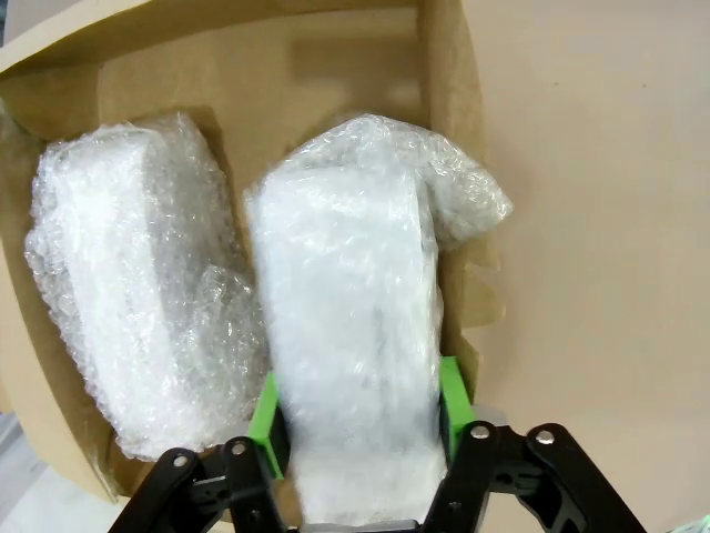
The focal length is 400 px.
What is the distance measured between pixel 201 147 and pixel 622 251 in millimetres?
226

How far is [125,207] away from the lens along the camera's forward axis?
12.5 cm

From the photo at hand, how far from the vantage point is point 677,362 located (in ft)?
0.713

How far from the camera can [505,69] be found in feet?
0.556

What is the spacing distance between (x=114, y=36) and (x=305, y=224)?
4.66 inches

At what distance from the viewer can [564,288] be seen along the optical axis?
206 mm

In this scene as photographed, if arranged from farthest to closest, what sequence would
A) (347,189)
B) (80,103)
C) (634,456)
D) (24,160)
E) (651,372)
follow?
(634,456), (651,372), (80,103), (24,160), (347,189)

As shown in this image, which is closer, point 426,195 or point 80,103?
point 426,195

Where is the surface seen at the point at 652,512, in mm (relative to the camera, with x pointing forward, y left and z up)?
(277, -300, -243)

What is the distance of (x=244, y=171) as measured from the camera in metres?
0.193

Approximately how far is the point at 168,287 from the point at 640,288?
0.817 ft

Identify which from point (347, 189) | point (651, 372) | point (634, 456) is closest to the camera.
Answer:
point (347, 189)

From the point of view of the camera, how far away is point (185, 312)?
0.146 m

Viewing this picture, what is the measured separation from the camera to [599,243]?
19.5 cm

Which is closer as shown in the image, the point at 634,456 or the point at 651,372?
the point at 651,372

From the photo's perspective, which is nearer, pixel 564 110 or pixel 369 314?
pixel 369 314

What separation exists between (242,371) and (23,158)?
14.2 centimetres

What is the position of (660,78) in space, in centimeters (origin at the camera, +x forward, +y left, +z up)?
(15.9, -16.7, 10.8)

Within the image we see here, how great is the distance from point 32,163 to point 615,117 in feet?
0.947

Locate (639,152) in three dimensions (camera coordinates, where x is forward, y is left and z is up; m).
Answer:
(0.175, -0.153, 0.066)

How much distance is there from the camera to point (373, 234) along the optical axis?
10.7 centimetres

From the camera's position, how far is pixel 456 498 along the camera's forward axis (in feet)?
0.263

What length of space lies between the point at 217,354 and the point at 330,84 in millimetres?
132
